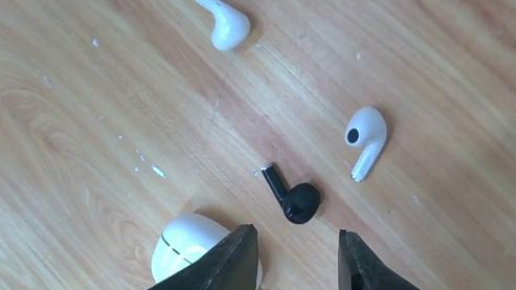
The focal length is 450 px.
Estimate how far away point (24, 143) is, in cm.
25.2
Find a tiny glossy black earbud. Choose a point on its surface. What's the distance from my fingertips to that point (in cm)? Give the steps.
Where the fingertips would meet: pixel (295, 237), depth: about 14.9 cm
Tiny glossy black earbud: pixel (297, 200), depth: about 19.7 cm
Forward = object depth - fingertip depth = 19.7 - 14.9 = 4.8 cm
Right of the fingertips: about -0.1 cm
Down from the fingertips: about -1.0 cm
Total distance = sqrt(forward^2 + right^2 + down^2) = sqrt(4.8^2 + (-0.1)^2 + (-1.0)^2) = 4.9 cm
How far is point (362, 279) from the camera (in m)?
0.096
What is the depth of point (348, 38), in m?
0.182
